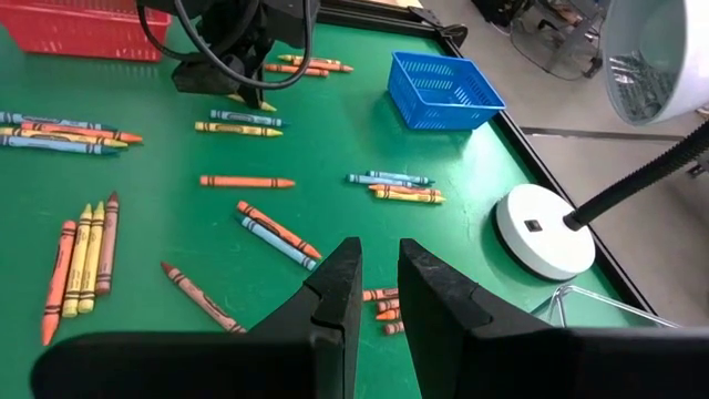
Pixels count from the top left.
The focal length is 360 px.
Working rightmost-first in the camera view, which should be grasped before the other, the brown crayon located at (181, 280) or the orange crayon located at (52, 308)?
1: the orange crayon
2: the brown crayon
-> 2
Which way should the brown crayon located at (181, 280) slide to reach the farther side edge of the photo, left or right?
1: left
2: right
-> 2
From the camera's perspective, should a hand pushing the teal crayon located at (90, 150) sideways away from the gripper start on its right or left side?
1: left
2: right
-> 2
Suppose the left side of the image were blacked out. Would the orange crayon located at (52, 308) be hidden?
1: yes
2: no
-> 1
If you convert top-origin pixel y to y-up coordinates using y' = height - y, which has the larger y', the brown crayon located at (181, 280) or the teal crayon located at (90, 150)?
1: the brown crayon
2: the teal crayon
-> 2
